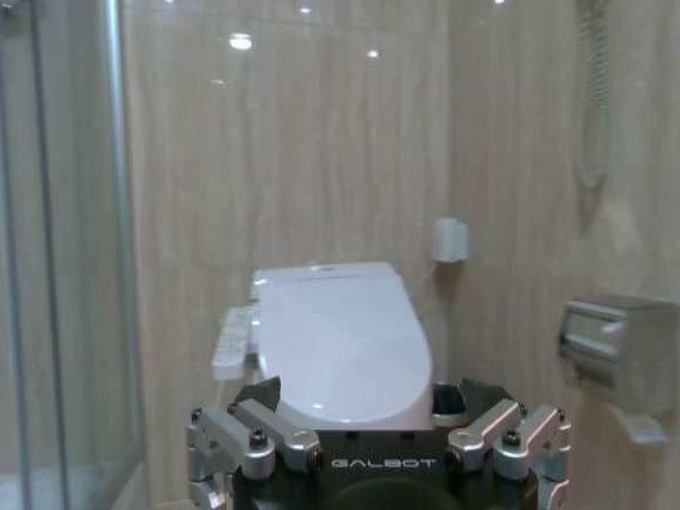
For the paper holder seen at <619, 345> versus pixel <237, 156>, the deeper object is pixel <237, 156>.
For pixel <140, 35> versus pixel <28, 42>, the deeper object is pixel <140, 35>.
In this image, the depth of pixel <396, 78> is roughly 1306 millimeters.
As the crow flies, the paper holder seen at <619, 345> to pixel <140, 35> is 1337 millimeters.
